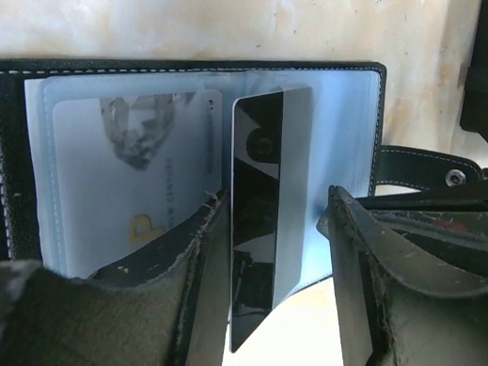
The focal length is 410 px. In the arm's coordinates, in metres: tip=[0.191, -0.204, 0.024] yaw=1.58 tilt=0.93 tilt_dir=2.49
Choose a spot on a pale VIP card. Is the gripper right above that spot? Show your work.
Pale VIP card: pixel (137, 144)
Where the gripper would land: (280, 194)
Error right in the picture ≈ -0.050 m
Error up in the picture ≈ 0.023 m
Picture right, in the arm's axes = (cos(yaw), sin(yaw)) = (cos(1.58), sin(1.58)) = (-0.009, 1.000)
Picture up, in the arm's axes = (-sin(yaw), cos(yaw)) = (-1.000, -0.009)
Move = error right × picture right + error up × picture up = -0.050 × (-0.009, 1.000) + 0.023 × (-1.000, -0.009) = (-0.023, -0.050) m
Goal = tip + move = (0.191, -0.204) + (-0.023, -0.050) = (0.168, -0.254) m
Length of the move = √((-0.023)² + (-0.050)²) = 0.055 m
Lined up (within 0.02 m)? 0.055 ≥ 0.02, so no
